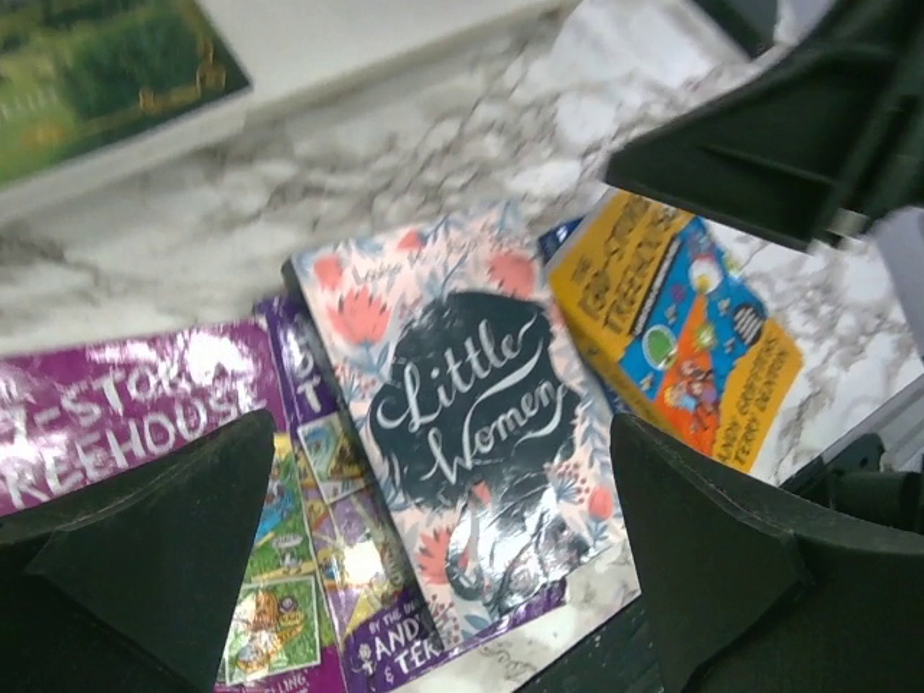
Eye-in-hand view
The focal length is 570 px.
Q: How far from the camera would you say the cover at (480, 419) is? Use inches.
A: 11.3in
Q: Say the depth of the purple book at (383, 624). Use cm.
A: 27.0cm
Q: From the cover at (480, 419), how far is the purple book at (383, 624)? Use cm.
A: 10.9cm
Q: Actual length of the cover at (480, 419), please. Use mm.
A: 195mm
